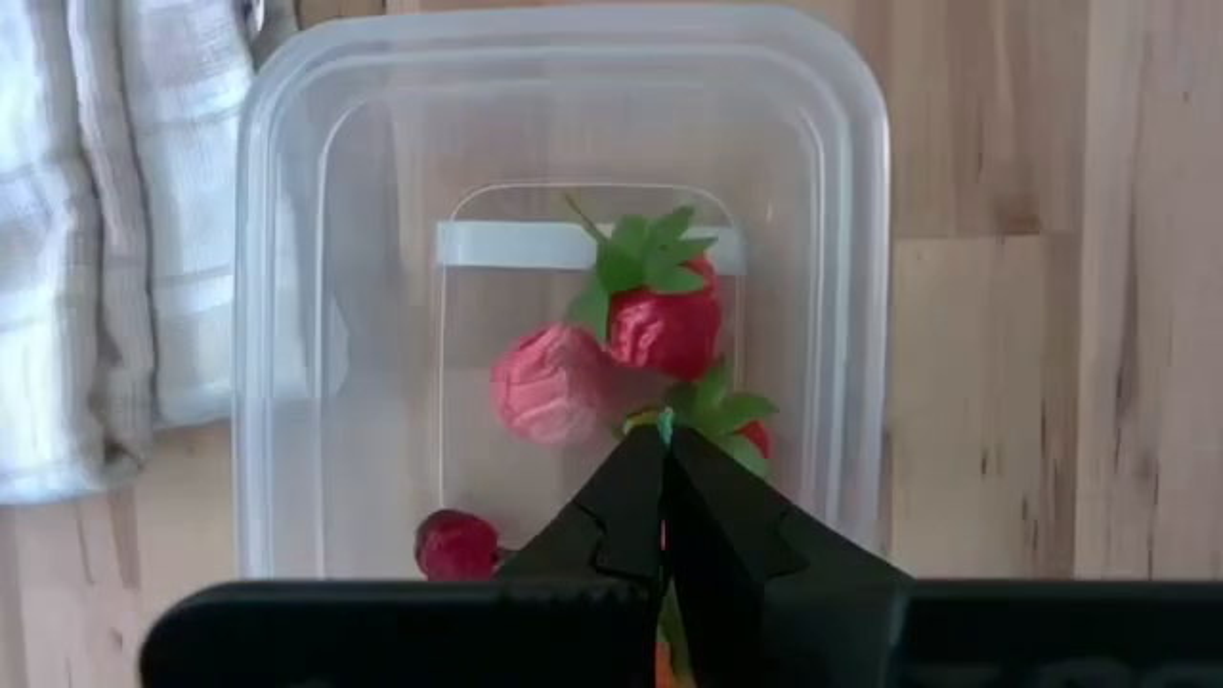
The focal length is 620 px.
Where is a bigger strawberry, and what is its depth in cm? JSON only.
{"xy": [646, 306], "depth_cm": 13.6}
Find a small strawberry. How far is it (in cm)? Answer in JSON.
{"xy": [455, 536], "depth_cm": 16.2}
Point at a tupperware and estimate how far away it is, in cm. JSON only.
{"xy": [430, 123], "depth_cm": 16.9}
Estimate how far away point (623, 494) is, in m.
0.077
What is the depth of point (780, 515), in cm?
7.2
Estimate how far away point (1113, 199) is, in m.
0.149
